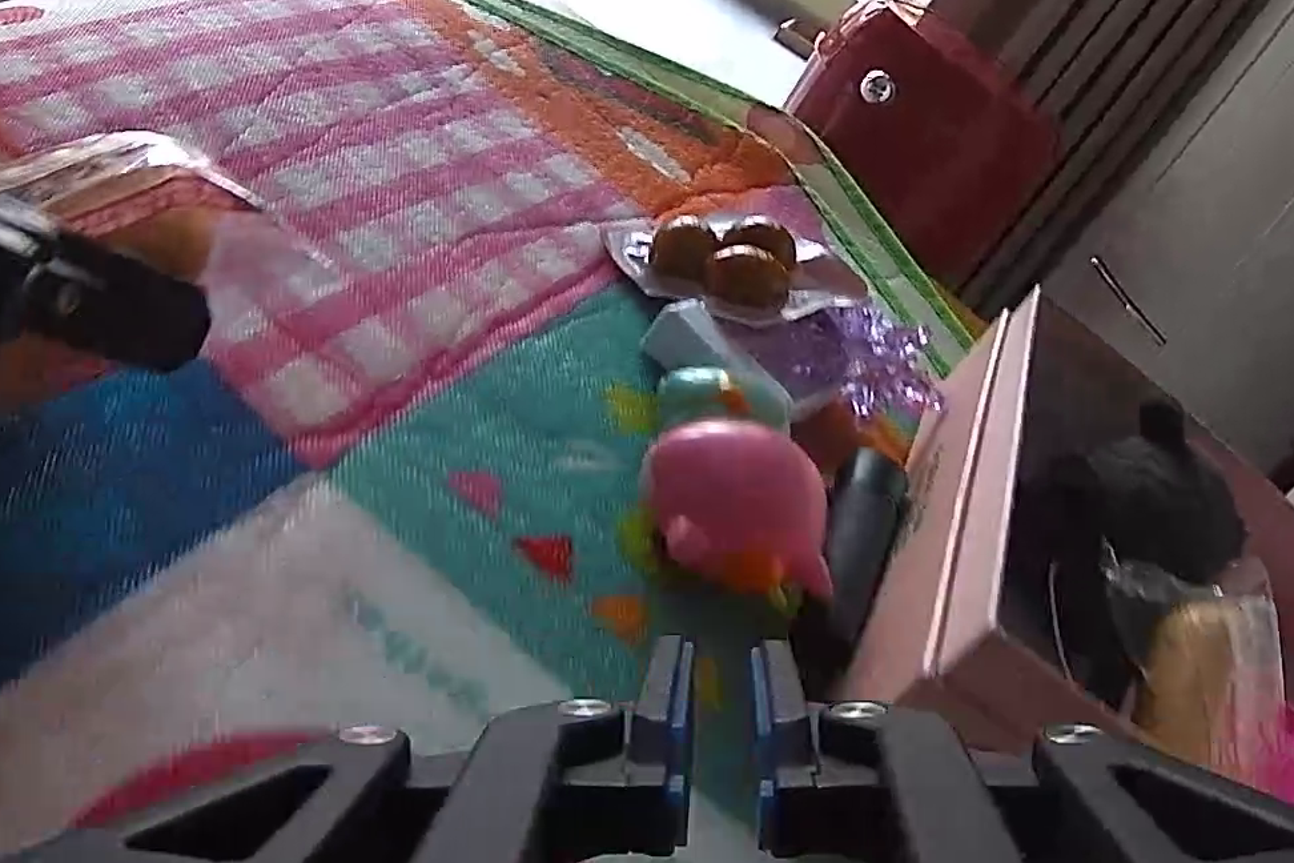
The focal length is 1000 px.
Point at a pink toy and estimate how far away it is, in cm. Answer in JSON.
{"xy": [735, 498], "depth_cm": 23.8}
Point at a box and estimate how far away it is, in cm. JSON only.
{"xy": [956, 637], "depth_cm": 20.2}
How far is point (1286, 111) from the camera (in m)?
0.802
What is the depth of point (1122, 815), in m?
0.071
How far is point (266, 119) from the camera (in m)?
0.290
